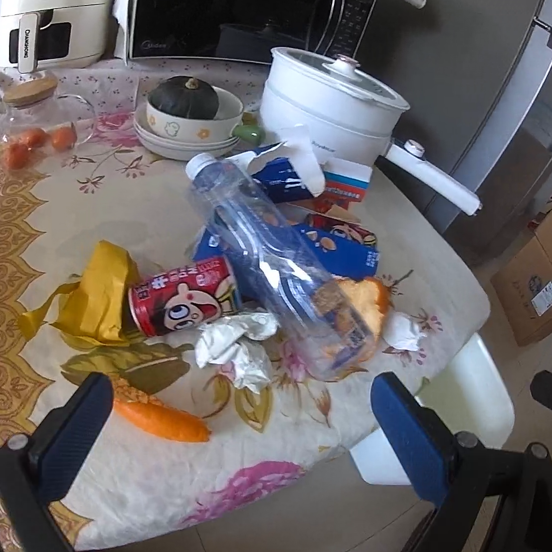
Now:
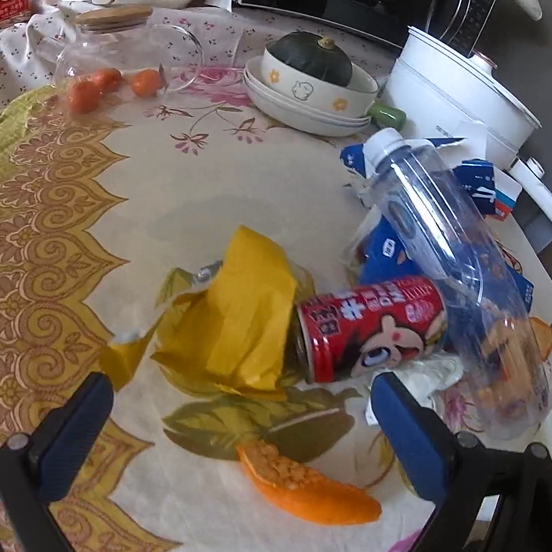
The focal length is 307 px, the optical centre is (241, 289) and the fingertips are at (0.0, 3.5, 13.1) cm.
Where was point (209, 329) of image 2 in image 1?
[81, 306]
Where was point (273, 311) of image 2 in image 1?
[113, 290]
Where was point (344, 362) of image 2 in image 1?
[157, 317]
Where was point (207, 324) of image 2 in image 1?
[80, 303]
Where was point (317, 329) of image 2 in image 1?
[136, 297]
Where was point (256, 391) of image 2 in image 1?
[109, 341]
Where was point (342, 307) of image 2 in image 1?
[153, 282]
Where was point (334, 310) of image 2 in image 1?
[147, 284]
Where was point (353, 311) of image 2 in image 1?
[160, 283]
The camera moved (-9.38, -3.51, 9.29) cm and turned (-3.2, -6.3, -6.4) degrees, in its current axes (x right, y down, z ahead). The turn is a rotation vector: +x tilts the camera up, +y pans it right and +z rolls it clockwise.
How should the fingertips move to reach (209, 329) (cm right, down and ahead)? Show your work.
In image 1: (81, 306)
Lens distortion: too large to triangulate
Depth by eye ≈ 16.0 cm
Right of the camera = (x - centre x) * depth / focal length = (209 - 241) * 16.0 / 307 = -1.7 cm
Down from the camera = (y - centre y) * depth / focal length = (329 - 289) * 16.0 / 307 = 2.1 cm
From the fingertips = (right, down, depth) - fingertips = (-1.7, 2.1, 16.0) - (0.0, 3.5, 13.1) = (-1.7, -1.4, 2.9) cm
If I closed now, would that point be between the fingertips? no
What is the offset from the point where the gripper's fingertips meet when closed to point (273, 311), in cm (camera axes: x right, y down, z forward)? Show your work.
In image 1: (113, 290)
Lens distortion: too large to triangulate
Depth by eye ≈ 15.6 cm
Right of the camera = (x - centre x) * depth / focal length = (273 - 241) * 15.6 / 307 = 1.6 cm
Down from the camera = (y - centre y) * depth / focal length = (311 - 289) * 15.6 / 307 = 1.1 cm
From the fingertips = (right, down, depth) - fingertips = (1.6, 1.1, 15.6) - (0.0, 3.5, 13.1) = (1.6, -2.4, 2.5) cm
If I closed now, would that point be between the fingertips? no
